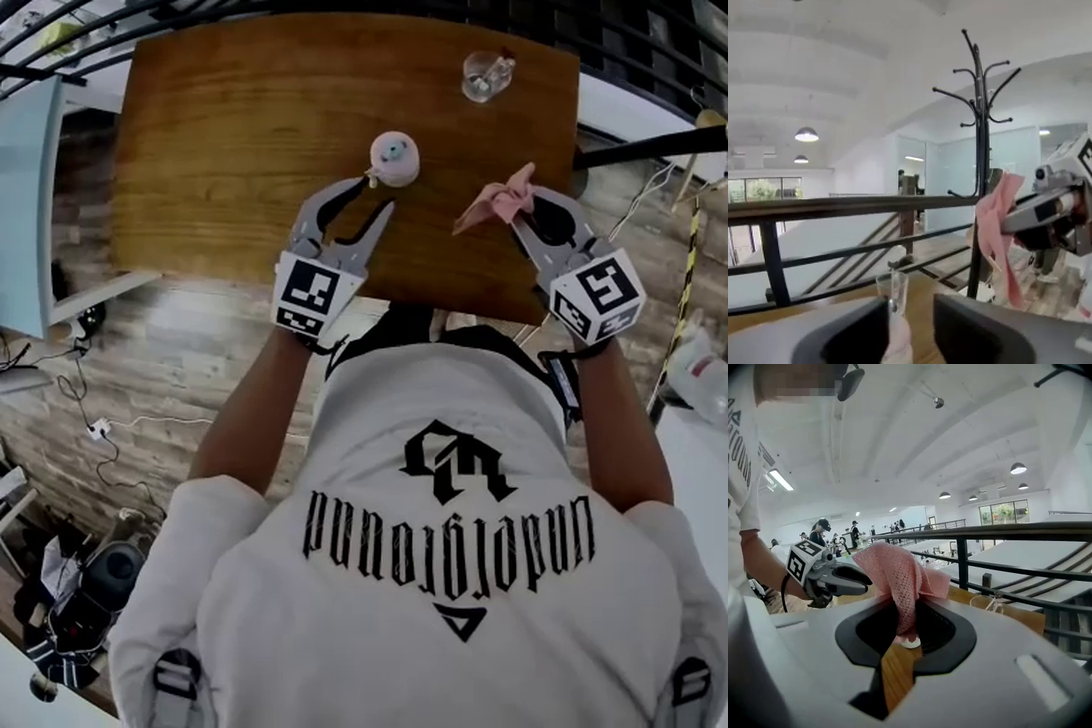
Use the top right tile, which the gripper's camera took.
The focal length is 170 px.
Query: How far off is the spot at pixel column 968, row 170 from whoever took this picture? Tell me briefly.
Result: Depth: 12.7 ft.
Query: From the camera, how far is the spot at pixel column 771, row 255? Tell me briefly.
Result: Looks like 1.5 ft.
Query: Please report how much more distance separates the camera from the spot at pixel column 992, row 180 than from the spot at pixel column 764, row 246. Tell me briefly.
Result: 3.5 ft, approximately.
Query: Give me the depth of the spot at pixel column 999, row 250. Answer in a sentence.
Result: I'd estimate 0.5 ft.
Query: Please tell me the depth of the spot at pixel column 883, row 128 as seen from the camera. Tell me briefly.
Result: Depth: 10.3 ft.
